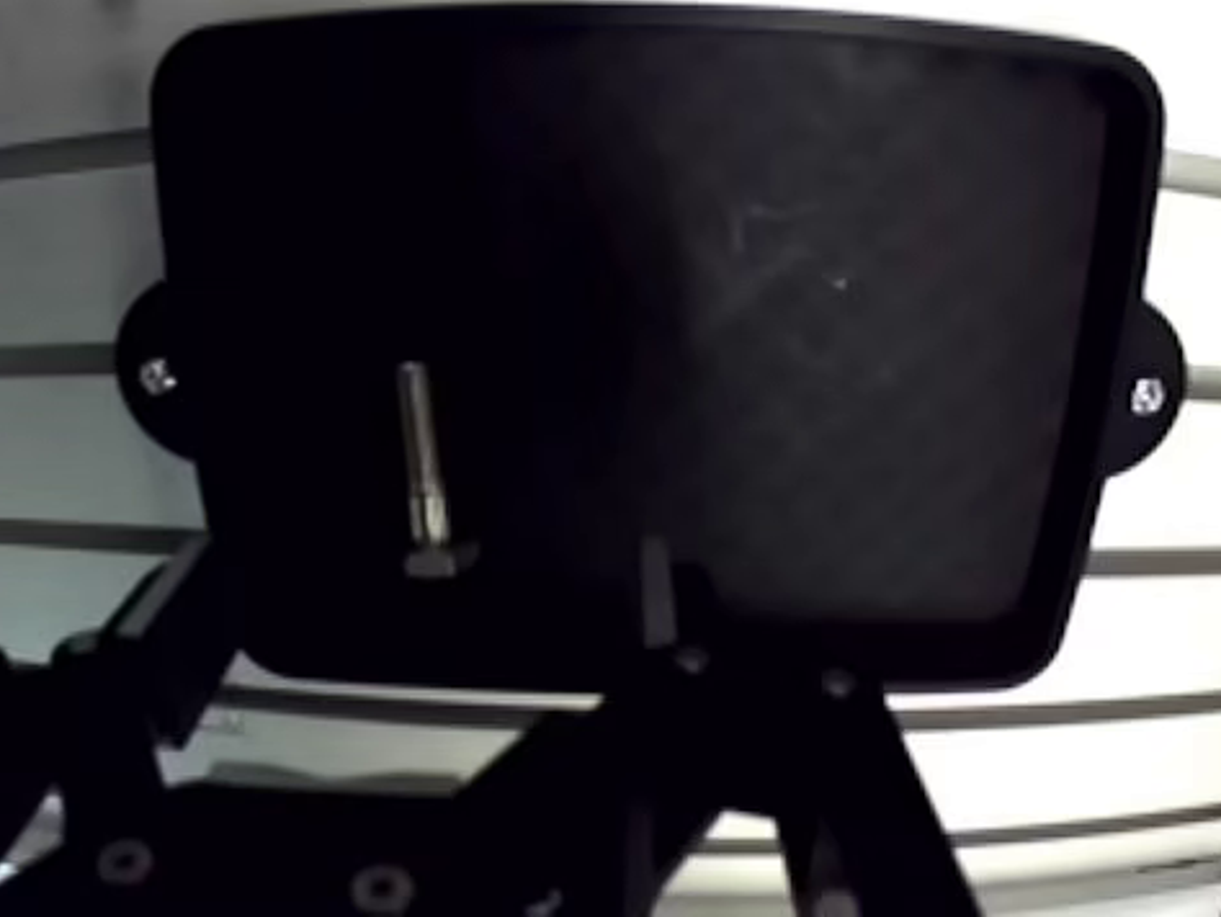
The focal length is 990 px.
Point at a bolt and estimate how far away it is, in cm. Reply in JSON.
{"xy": [426, 477], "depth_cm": 20.8}
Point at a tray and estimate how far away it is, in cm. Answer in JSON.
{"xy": [779, 284], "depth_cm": 19.7}
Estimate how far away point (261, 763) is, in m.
0.267
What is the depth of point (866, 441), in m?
0.211
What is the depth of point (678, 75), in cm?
17.9
